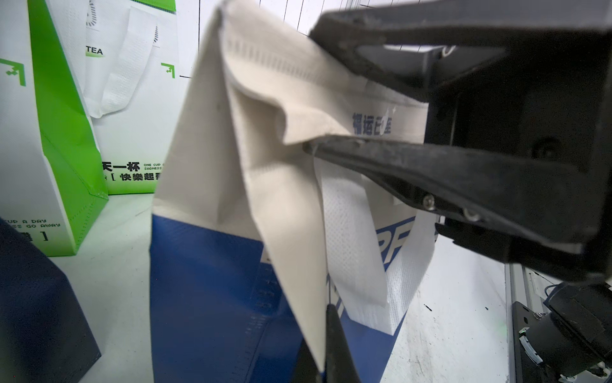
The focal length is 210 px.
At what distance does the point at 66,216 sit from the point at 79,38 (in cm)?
17.4

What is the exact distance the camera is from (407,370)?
25.6cm

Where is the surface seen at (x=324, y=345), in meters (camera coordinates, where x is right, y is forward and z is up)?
(0.003, 0.070, -0.047)

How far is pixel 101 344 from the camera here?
0.188 metres

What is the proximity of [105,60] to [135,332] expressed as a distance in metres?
0.275

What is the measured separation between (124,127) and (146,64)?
8.1cm

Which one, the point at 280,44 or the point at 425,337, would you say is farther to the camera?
the point at 425,337

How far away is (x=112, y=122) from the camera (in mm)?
271

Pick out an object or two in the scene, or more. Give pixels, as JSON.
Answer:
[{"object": "takeout bag", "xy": [211, 281]}]

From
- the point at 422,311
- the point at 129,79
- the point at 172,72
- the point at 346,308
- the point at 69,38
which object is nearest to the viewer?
the point at 346,308

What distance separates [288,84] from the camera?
0.214 ft

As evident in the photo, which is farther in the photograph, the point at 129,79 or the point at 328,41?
the point at 129,79

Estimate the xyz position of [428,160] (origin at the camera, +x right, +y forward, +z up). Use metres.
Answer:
(0.032, 0.061, 0.009)

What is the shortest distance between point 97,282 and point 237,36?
0.297 meters

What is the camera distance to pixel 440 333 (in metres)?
0.311

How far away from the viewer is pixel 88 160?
0.254 m

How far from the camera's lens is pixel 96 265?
236mm

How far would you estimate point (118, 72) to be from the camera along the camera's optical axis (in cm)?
25.1
